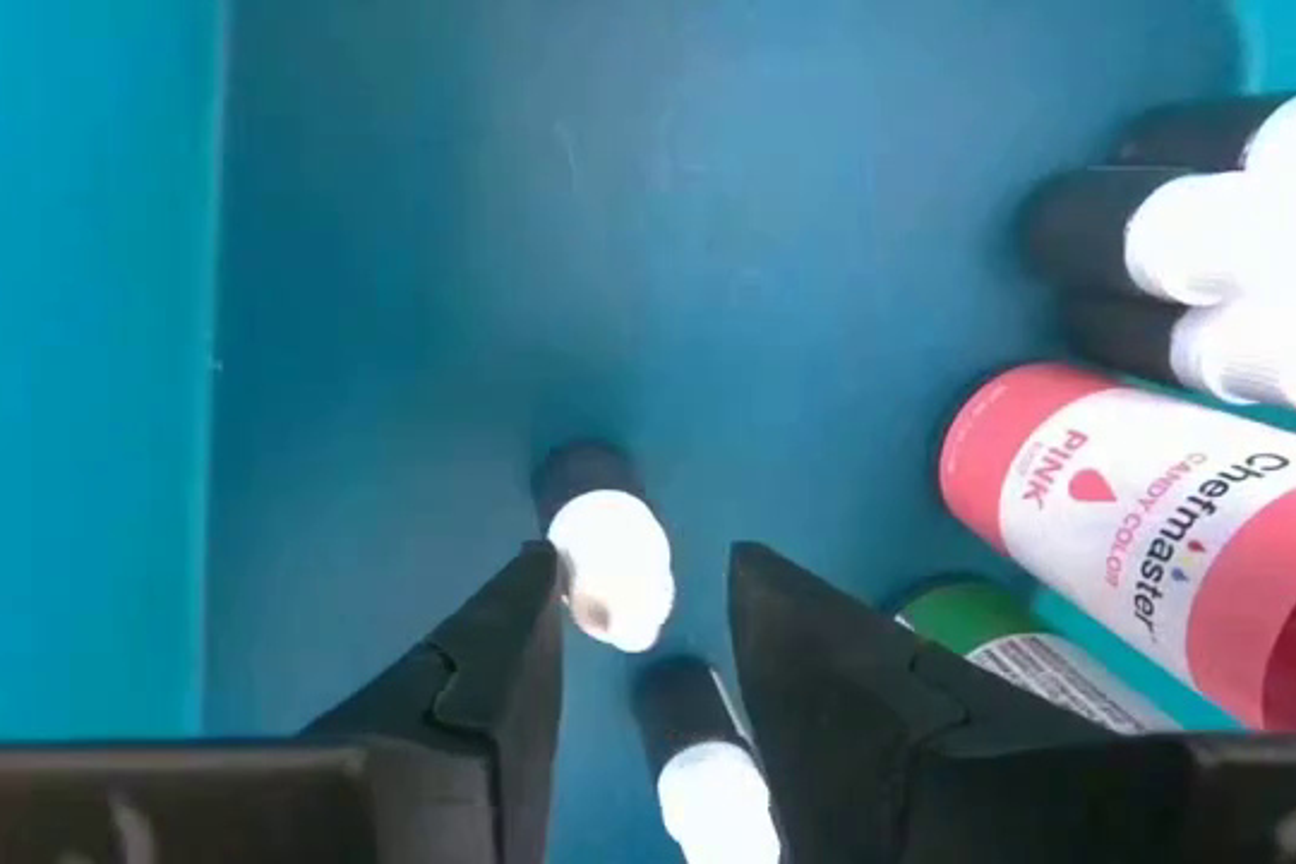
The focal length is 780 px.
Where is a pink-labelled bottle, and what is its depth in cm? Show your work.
Location: (1146, 517)
Edges: (1121, 638), (1191, 404)
Size in the image = √((1191 − 1121)² + (638 − 404)²) = 244 px
Real size ≈ 3.5 cm
Distance from the camera = focal length × real size ÷ size in the image = 780 × 3.5 ÷ 244 = 11.2 cm
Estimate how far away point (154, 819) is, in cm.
3.6
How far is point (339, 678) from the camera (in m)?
0.152
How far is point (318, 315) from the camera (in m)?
0.131
